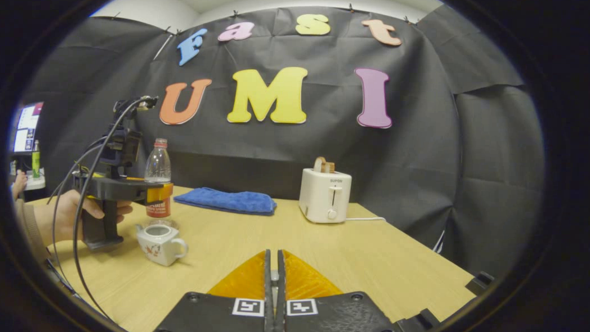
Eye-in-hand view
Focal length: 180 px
Input: From where the camera is, is the point at (x=343, y=221) the more distant one compared to the point at (x=261, y=98)? Yes or no?
Output: no
Input: Check whether the distance from the camera to the point at (x=374, y=151) exceeds 18 in. Yes or no?
Output: yes
Input: If I drew a straight line from the point at (x=239, y=143) to the point at (x=407, y=237), how long would it be? Round it. Answer in a sentence.
Output: Measured in 3D, the distance from the point at (x=239, y=143) to the point at (x=407, y=237) is 29 in.
Input: Which is farther from the spot the photo was taken from, the point at (x=407, y=237) or the point at (x=354, y=115)? Answer in a sentence.
Output: Checking the point at (x=407, y=237) against the point at (x=354, y=115), the farther from the camera turns out to be the point at (x=354, y=115).
Input: How far back from the lens is the point at (x=239, y=143)? Round it. Answer in a sentence.
Output: The camera is separated from the point at (x=239, y=143) by 29 in.
